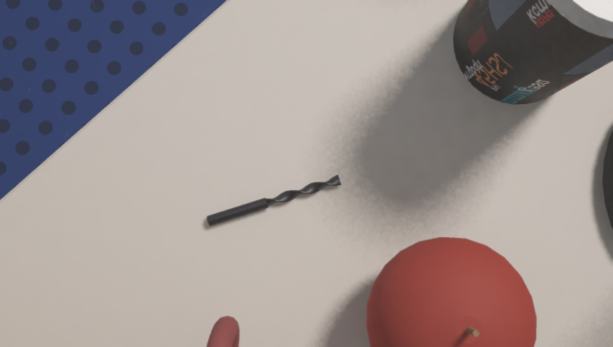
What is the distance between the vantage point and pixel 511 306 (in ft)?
0.916

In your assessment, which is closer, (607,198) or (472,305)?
(472,305)

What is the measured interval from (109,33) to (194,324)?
3.203 feet

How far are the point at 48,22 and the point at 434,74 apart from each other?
3.373 feet

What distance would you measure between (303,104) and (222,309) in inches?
4.40

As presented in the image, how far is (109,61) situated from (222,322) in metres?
1.018

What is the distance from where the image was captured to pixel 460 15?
345 millimetres

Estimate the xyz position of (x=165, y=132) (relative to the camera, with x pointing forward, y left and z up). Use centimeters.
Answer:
(34.8, 7.2, 2.1)

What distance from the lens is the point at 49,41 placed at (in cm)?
120.7

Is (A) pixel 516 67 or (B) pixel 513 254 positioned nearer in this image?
(A) pixel 516 67

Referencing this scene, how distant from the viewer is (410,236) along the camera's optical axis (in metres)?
0.345

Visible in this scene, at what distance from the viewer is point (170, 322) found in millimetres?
338

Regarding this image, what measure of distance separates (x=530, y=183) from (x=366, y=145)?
86 millimetres

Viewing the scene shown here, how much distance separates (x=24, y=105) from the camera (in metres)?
1.194

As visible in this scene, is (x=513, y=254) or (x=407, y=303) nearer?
(x=407, y=303)

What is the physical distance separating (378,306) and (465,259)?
4.3cm

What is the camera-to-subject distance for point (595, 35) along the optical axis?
23.8cm

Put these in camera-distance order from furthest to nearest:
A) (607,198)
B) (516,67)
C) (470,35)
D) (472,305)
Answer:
(607,198)
(470,35)
(516,67)
(472,305)

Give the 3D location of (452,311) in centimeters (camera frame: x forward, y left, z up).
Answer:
(27.5, -5.9, -5.6)

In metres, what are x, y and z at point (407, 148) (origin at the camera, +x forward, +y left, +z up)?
(0.350, -0.052, 0.013)

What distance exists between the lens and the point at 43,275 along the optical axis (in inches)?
13.36

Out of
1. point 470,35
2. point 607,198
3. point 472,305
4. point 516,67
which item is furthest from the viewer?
point 607,198

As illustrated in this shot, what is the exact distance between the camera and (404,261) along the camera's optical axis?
0.296 metres
